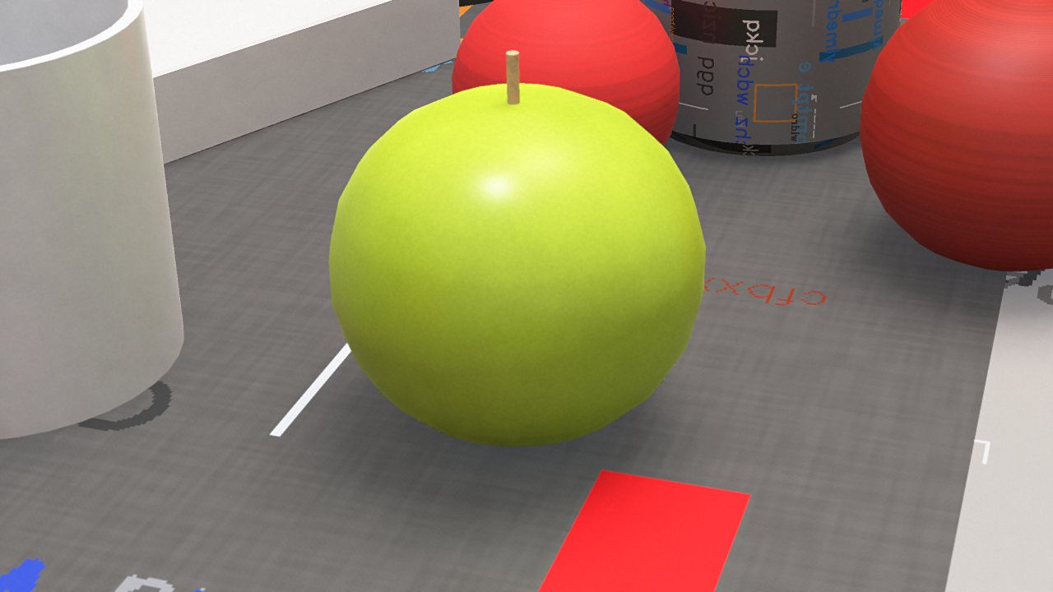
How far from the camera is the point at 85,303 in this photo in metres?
0.367

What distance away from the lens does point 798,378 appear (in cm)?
38.7

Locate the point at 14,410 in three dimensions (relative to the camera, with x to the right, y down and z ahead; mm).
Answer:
(-106, 24, 368)

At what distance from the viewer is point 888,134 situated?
0.410m

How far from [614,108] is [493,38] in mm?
99

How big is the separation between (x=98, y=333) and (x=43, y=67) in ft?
0.196

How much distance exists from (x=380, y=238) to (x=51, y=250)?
72mm

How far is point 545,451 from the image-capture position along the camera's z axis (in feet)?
1.191

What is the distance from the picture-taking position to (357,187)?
34.4 cm

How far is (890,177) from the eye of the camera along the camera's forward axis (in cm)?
41.4

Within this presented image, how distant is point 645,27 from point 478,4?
0.581 ft

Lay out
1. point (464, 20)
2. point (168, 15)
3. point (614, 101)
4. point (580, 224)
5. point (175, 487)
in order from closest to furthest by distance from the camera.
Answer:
point (580, 224)
point (175, 487)
point (614, 101)
point (168, 15)
point (464, 20)

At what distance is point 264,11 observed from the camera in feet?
1.738

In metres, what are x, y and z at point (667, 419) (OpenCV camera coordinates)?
(0.030, 0.026, 0.373)

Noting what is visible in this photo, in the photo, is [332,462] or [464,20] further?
[464,20]

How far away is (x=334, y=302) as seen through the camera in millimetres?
354

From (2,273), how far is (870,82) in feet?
0.672

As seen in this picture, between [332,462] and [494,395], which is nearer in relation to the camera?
[494,395]

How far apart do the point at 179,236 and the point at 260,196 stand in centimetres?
3.0

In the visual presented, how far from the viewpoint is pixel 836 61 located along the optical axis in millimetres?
480

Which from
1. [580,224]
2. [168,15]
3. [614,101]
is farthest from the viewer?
[168,15]

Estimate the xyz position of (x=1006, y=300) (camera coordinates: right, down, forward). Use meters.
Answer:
(0.113, 0.001, 0.417)

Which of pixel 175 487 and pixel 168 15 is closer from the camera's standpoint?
pixel 175 487
